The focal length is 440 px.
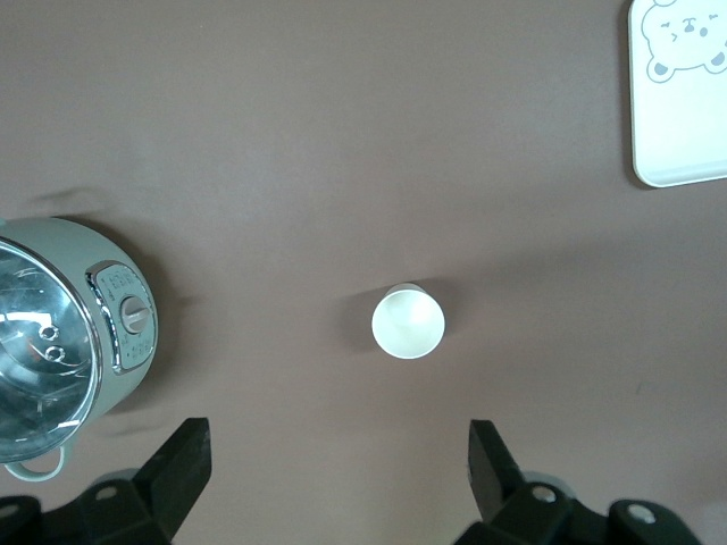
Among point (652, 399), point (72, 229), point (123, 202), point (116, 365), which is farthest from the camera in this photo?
point (652, 399)

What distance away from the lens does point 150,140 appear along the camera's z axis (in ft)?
1.70

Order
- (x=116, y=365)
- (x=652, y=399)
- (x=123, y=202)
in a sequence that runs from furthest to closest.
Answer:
(x=652, y=399)
(x=123, y=202)
(x=116, y=365)

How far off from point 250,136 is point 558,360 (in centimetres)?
47.2

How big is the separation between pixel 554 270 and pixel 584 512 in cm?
47.4

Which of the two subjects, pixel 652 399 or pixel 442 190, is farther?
pixel 652 399

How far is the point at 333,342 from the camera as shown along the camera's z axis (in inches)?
22.22

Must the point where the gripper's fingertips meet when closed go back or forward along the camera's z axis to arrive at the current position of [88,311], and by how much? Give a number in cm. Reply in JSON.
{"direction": "forward", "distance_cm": 25.6}

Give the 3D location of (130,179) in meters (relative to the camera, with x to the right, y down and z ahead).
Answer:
(-0.286, -0.118, 0.528)

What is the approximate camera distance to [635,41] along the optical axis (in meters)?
0.49

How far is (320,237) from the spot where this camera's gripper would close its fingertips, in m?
0.39

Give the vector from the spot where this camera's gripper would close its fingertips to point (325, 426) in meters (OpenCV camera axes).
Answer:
(-0.045, 0.137, 0.423)

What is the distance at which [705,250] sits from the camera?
533 millimetres

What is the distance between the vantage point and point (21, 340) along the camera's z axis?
20.25 inches

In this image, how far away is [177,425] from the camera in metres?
0.59

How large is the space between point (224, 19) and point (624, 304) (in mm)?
585

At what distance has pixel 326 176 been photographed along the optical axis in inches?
20.62

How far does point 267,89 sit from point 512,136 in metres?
0.29

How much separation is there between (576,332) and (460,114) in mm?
306

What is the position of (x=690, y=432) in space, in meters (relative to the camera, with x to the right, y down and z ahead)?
(0.429, 0.205, 0.580)

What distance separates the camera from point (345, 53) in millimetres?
497

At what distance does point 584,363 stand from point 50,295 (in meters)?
0.66

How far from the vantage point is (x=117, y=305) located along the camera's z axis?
0.45 meters

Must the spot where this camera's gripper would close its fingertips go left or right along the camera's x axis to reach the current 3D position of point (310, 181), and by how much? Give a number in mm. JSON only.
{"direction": "left", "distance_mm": 57}

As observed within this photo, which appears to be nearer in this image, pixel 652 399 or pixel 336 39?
pixel 336 39

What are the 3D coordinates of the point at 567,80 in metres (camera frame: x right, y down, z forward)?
(0.229, -0.225, 0.498)

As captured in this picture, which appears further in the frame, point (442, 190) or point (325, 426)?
point (325, 426)
